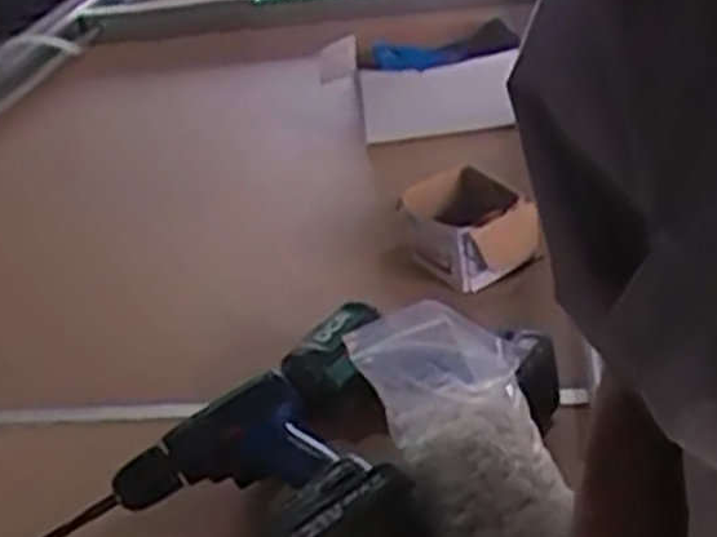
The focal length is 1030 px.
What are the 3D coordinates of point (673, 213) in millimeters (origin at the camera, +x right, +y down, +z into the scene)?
(98, -17, 319)

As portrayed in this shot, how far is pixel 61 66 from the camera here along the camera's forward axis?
76.23 inches

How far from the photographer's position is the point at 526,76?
0.363m

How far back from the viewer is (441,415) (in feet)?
2.398

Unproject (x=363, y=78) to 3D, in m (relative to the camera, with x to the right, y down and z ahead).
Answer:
(0.007, -0.261, 1.424)

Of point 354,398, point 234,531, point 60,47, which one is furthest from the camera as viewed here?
point 60,47

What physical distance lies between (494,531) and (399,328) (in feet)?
0.488

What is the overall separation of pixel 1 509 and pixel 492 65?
0.883 meters

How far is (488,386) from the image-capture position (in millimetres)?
731

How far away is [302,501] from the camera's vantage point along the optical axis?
0.692 metres

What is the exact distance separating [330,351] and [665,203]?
598 mm

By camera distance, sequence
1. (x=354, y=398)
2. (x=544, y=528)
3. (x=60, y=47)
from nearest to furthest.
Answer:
1. (x=544, y=528)
2. (x=354, y=398)
3. (x=60, y=47)

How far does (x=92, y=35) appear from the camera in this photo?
201.6 centimetres

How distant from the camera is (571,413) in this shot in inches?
33.97

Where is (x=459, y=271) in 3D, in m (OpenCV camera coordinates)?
(0.105, 0.003, 1.070)

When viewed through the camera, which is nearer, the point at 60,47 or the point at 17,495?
the point at 17,495

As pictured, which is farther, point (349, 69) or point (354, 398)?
point (349, 69)

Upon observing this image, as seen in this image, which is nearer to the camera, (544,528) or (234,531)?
(544,528)

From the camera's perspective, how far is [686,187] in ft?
1.026

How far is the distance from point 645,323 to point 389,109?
3.719ft

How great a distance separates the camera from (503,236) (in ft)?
3.451

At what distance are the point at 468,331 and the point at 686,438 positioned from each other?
17.22 inches

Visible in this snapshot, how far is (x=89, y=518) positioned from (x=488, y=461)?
0.324 m
